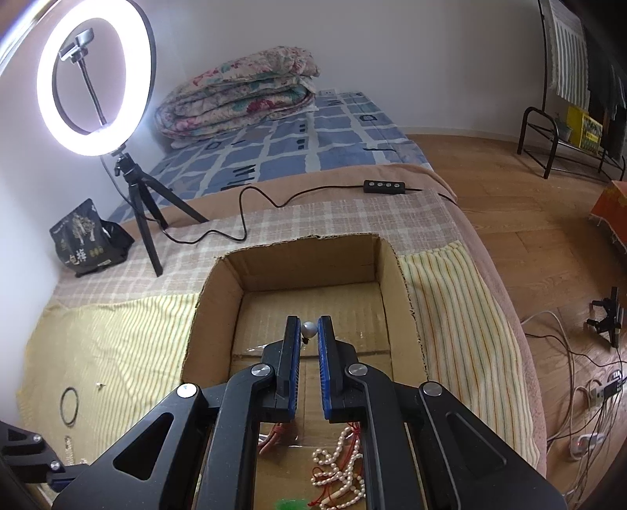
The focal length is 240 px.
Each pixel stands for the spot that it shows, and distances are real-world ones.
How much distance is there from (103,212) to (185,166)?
14.12 inches

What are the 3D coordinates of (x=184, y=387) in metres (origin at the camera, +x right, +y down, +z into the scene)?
(-0.041, 0.042, 0.064)

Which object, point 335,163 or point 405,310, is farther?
point 335,163

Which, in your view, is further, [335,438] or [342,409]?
[335,438]

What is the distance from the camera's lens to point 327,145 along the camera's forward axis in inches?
22.67

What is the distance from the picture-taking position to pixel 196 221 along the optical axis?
41.5 centimetres

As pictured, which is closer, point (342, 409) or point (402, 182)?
point (342, 409)

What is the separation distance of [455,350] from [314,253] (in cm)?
16.5

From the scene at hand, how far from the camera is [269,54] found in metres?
0.664

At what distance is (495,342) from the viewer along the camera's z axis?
0.170 meters

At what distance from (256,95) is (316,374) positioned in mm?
1008

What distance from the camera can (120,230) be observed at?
38.9 centimetres

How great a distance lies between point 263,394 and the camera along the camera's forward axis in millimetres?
70

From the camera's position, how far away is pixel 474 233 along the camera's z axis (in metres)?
0.295

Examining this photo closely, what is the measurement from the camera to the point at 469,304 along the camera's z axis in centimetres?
20.5

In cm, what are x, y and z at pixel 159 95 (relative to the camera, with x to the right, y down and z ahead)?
(-76.8, -85.2, 84.7)

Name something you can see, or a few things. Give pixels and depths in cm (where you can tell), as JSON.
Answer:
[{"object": "box", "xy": [306, 251], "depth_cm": 23.1}, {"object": "small pearl earring", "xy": [308, 328]}, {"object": "necklace", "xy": [341, 475]}, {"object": "tripod", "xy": [135, 176], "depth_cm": 28.7}, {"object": "black bag", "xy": [86, 239]}]

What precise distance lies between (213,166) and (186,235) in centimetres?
34.2
